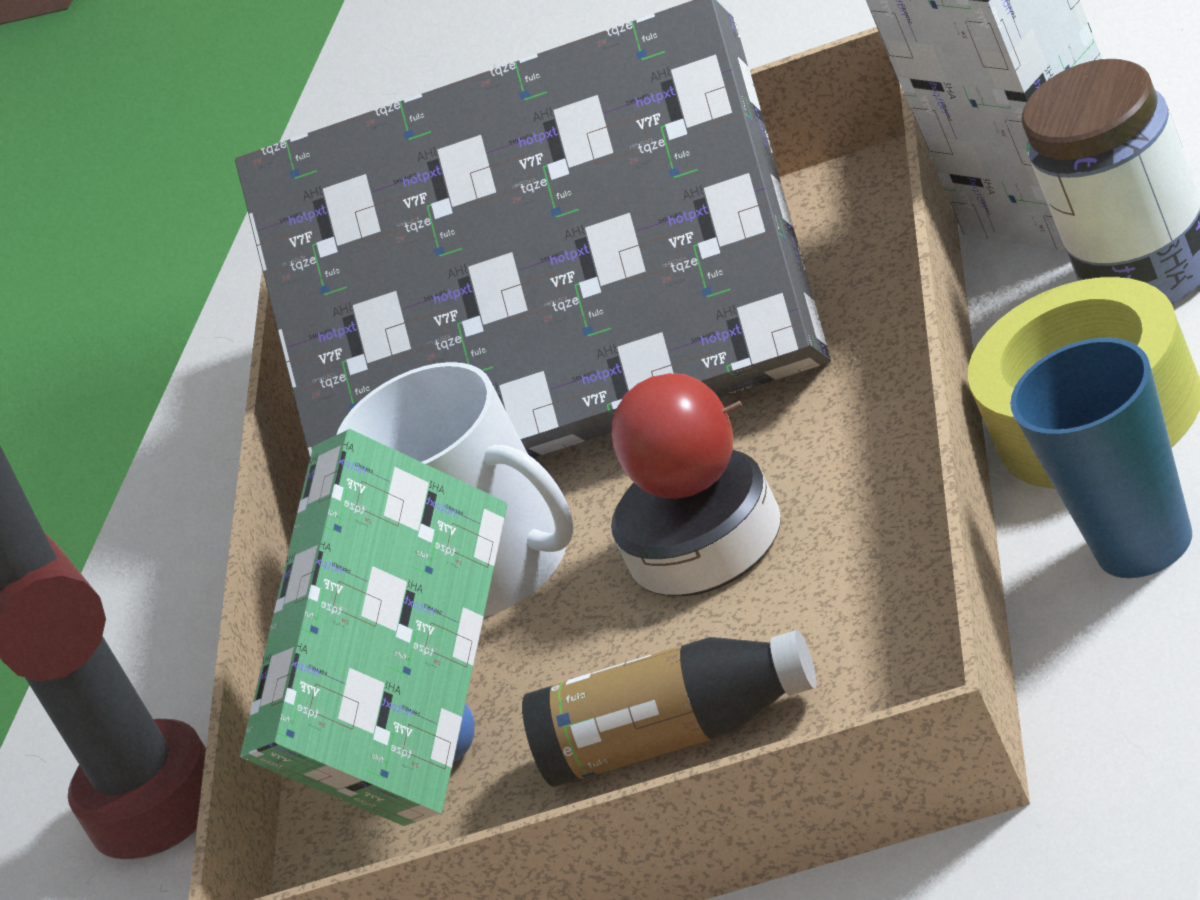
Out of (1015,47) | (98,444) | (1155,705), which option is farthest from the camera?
(98,444)

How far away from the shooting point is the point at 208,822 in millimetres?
2053

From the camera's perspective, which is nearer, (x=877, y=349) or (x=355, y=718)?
(x=355, y=718)

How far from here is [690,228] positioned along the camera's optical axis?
2.257 meters

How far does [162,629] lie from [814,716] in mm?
451

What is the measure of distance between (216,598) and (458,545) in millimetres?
290

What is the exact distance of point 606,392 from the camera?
225.7 centimetres

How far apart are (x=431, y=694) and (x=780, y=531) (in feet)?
0.756

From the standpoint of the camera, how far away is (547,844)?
6.439ft

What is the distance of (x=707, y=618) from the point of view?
214.6cm

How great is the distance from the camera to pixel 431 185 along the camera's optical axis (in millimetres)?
2302

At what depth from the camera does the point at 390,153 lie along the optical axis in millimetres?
2311

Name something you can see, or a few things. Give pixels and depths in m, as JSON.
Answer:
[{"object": "bottle", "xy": [660, 703], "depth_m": 2.042}]

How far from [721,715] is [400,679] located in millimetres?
158

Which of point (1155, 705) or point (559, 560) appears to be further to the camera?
point (559, 560)

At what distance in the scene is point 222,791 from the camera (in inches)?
82.14

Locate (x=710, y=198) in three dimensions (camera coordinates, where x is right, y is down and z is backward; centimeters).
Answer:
(6.0, -13.6, -225.7)

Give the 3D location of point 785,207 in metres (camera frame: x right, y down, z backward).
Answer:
(0.102, -0.133, -2.291)
